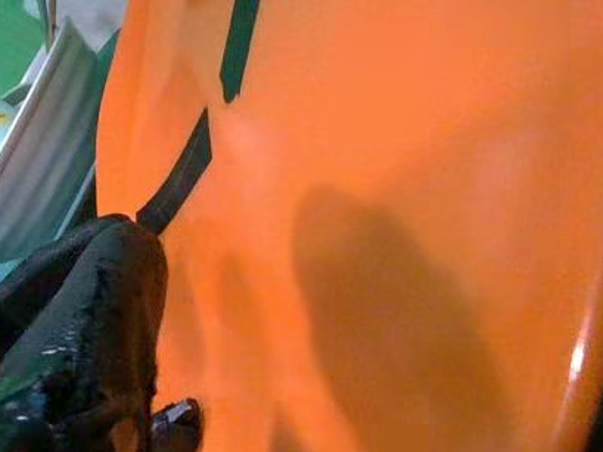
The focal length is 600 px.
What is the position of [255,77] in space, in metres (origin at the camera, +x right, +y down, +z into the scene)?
(-0.012, -0.037, 0.146)

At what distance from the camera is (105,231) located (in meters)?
0.09

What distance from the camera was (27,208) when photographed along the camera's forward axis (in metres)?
0.29

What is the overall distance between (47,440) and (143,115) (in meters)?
0.20

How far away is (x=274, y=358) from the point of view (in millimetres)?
116

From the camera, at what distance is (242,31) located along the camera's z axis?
156 millimetres

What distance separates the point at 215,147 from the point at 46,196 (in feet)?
0.55

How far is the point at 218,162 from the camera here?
160mm

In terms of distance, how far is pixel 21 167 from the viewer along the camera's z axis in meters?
0.28

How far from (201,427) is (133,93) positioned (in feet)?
0.52

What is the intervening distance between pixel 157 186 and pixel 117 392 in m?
0.15

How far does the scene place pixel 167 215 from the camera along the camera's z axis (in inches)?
7.57

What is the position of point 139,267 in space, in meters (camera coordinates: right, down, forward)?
(-0.022, 0.006, 0.081)

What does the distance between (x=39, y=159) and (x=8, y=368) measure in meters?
0.24

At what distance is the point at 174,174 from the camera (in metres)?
0.19

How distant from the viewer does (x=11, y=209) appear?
28.0 centimetres

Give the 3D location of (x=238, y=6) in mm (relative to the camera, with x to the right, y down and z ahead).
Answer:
(-18, -60, 160)
